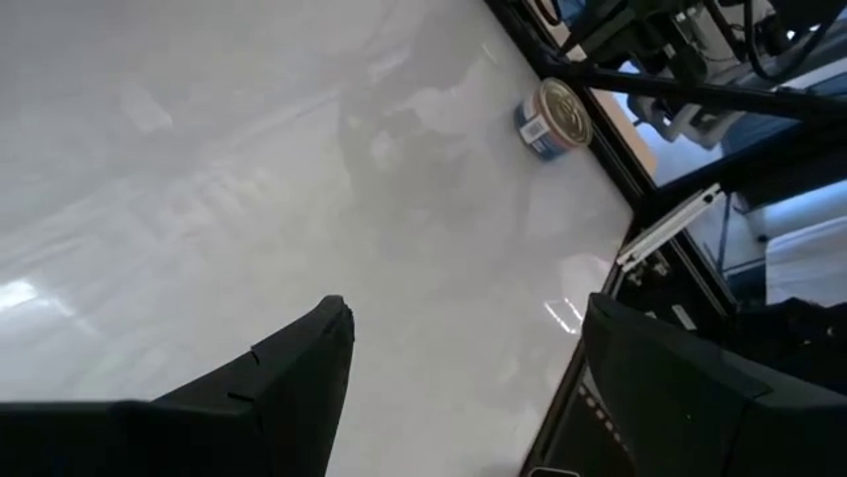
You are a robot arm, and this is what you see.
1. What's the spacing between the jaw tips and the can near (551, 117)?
roughly 39.4cm
